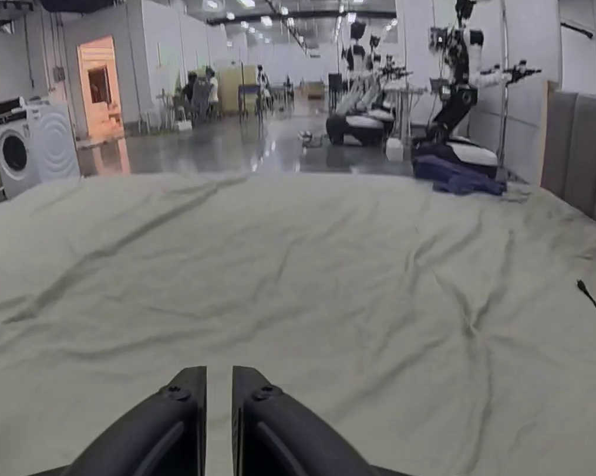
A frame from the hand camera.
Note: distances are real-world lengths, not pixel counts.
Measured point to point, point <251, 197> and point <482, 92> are 3.7 meters apart.
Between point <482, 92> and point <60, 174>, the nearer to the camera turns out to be point <60, 174>.
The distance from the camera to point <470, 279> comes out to 0.5 meters.
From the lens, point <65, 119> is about 2.4 meters away.
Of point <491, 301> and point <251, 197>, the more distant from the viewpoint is point <251, 197>.
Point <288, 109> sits 6.7 meters from the camera.
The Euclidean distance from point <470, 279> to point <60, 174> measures 3.2 meters.
